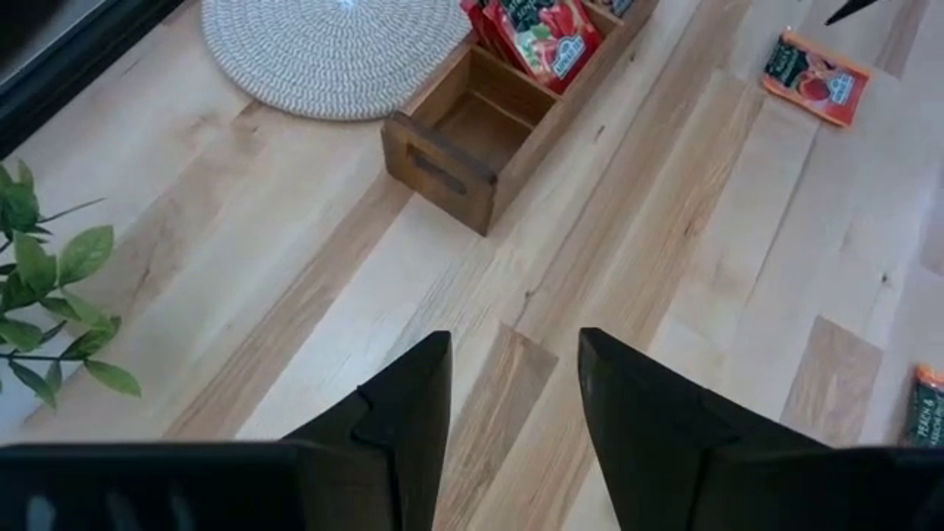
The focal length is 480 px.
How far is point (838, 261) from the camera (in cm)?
32.0
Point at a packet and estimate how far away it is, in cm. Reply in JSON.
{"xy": [814, 78], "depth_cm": 36.4}
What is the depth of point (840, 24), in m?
0.390
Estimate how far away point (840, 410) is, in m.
0.288
